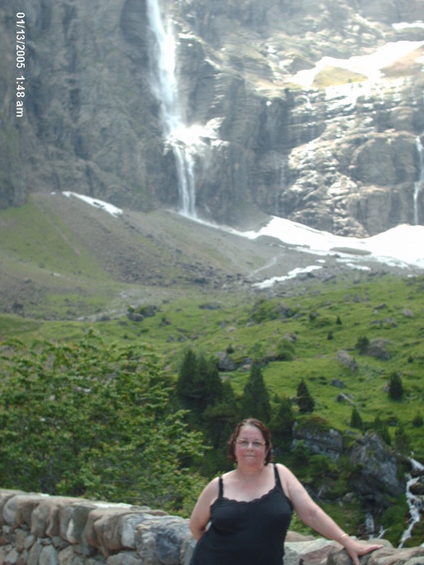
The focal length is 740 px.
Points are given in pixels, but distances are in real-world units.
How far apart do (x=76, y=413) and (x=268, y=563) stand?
14584 mm

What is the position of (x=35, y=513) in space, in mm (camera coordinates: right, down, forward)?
(-2586, 3403, 10732)

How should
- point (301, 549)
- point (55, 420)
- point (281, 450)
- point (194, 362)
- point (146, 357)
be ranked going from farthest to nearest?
1. point (194, 362)
2. point (281, 450)
3. point (146, 357)
4. point (55, 420)
5. point (301, 549)

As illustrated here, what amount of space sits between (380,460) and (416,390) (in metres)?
17.6

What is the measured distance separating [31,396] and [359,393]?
5256 cm

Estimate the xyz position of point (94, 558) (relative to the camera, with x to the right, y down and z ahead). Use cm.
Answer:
(-156, 367, 968)

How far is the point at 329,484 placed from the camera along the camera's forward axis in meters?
52.0

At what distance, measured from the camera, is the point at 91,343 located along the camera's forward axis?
83.5ft

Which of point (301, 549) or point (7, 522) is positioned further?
point (7, 522)

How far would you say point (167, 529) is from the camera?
8.70 m

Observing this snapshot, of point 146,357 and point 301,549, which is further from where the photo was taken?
point 146,357

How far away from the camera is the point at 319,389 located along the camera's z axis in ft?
232

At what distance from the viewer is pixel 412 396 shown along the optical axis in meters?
66.5

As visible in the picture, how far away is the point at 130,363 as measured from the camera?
26085 mm

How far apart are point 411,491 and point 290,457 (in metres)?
9.45

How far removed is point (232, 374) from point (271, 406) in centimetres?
1482

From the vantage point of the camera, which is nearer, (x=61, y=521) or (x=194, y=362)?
(x=61, y=521)

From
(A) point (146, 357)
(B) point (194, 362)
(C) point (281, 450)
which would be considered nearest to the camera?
(A) point (146, 357)

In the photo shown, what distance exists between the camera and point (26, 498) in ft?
36.9

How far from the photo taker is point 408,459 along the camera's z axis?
53.8 m

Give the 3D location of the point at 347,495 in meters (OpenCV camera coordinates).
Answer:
(9.24, 14.59, 50.22)

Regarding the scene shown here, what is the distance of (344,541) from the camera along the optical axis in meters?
6.87

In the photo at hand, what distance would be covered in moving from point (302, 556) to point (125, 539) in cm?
256
